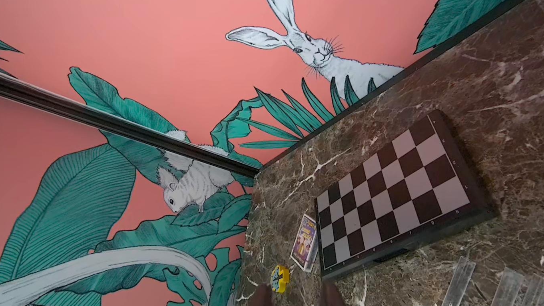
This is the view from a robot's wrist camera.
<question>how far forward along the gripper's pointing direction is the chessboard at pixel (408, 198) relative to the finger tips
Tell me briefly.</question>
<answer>Looks like 0.230 metres.</answer>
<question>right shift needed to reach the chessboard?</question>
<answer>Yes</answer>
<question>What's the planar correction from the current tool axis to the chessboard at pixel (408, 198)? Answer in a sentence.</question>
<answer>It's 0.153 metres right and 0.145 metres down in the gripper's frame.</answer>
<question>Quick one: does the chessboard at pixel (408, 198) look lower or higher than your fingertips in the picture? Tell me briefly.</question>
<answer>The chessboard at pixel (408, 198) is higher in the picture.</answer>
